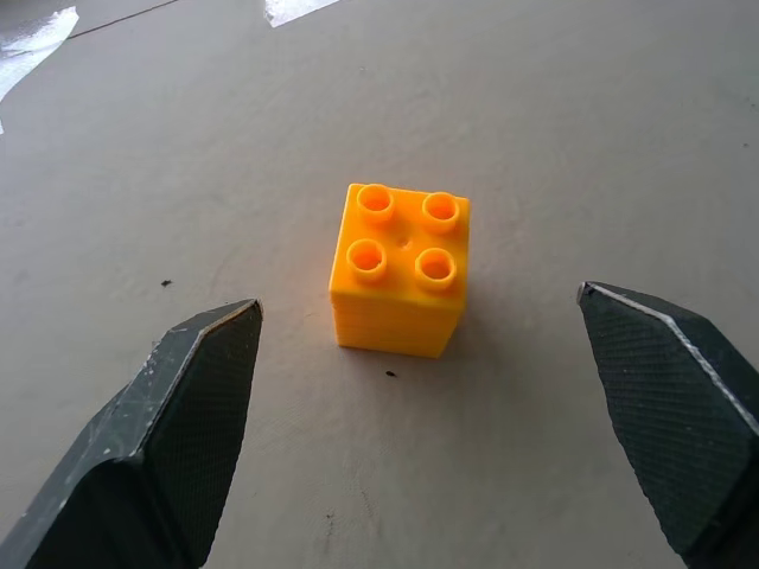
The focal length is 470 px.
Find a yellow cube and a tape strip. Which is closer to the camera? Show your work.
Yellow cube: pixel (399, 269), depth ≈ 10.6 cm
Tape strip: pixel (27, 46), depth ≈ 18.6 cm
Depths: 10.6 < 18.6
Closer to the camera: yellow cube
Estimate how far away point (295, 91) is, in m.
0.18
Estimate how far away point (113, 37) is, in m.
0.19
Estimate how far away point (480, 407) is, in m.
0.13
